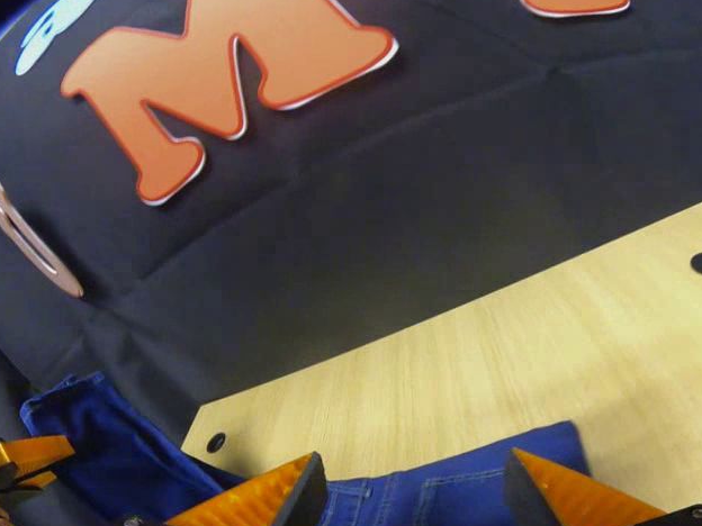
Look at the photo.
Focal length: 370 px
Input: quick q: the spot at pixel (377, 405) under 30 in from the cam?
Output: Yes.
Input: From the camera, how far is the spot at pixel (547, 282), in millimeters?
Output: It's about 419 mm away.
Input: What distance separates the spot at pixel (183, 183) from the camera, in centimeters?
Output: It's roughly 39.0 cm from the lens.
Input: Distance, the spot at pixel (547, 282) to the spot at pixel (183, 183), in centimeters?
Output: Around 47.8 cm.
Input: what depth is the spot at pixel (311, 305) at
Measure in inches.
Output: Close to 19.3 in.
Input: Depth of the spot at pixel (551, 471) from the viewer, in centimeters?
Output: Depth: 9.4 cm.
